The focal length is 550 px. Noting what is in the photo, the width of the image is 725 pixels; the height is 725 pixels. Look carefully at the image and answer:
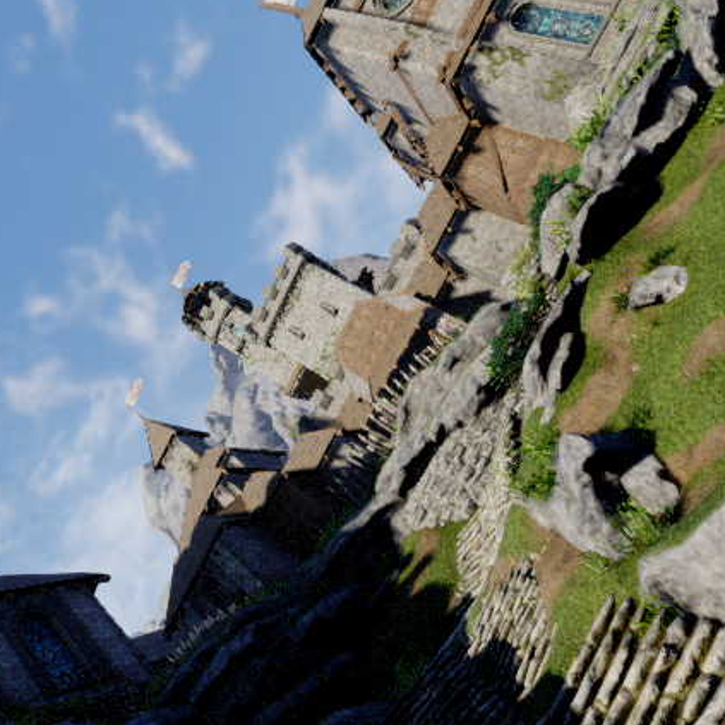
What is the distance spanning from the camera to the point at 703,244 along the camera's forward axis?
36.4 ft

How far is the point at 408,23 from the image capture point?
2758 centimetres

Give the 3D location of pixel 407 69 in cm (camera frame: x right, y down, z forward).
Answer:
(205, -1370, 2772)

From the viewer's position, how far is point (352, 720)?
12518mm

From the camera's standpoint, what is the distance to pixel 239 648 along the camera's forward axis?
53.7ft

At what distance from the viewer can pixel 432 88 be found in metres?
28.2

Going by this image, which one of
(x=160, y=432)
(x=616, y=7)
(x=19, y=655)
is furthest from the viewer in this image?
(x=160, y=432)

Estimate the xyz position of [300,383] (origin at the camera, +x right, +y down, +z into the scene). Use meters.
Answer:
(-7.02, 2.64, 61.45)

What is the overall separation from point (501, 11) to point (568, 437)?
22923 millimetres

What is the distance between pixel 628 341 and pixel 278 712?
14005 millimetres

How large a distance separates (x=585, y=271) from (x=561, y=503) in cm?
645

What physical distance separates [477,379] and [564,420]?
7.73 metres

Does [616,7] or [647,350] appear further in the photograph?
[616,7]

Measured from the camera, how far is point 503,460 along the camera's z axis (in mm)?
14686

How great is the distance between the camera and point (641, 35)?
20355 mm

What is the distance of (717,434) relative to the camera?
8175 millimetres

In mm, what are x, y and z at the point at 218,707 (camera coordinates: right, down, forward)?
(-4416, 10584, 15642)

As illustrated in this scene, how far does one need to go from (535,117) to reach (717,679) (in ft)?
80.1

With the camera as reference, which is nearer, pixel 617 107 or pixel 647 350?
pixel 647 350

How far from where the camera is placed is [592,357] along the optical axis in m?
12.5

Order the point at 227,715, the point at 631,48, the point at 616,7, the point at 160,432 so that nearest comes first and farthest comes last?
the point at 227,715 < the point at 631,48 < the point at 616,7 < the point at 160,432

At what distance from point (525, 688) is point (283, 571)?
62.5 ft

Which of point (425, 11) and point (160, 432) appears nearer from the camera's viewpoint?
point (425, 11)
